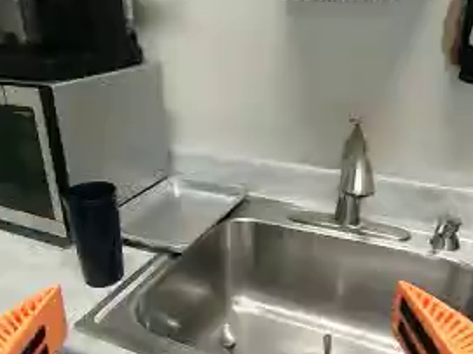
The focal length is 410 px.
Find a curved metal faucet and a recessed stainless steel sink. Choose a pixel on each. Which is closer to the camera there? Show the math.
Curved metal faucet: at (353, 180), depth ≈ 64.8 cm
Recessed stainless steel sink: at (212, 290), depth ≈ 86.5 cm
Compare the depths: 64.8 < 86.5
Answer: curved metal faucet
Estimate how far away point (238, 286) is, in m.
0.926
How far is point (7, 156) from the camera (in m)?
0.742
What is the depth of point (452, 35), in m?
0.738
